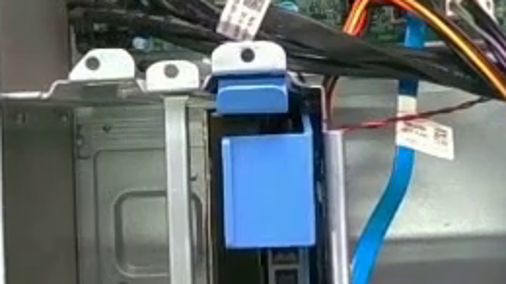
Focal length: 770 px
The width of the blue block seen at column 265, row 168 is 2 centimeters.
Seen from the camera, the blue block seen at column 265, row 168 lies at a depth of 18 centimeters.
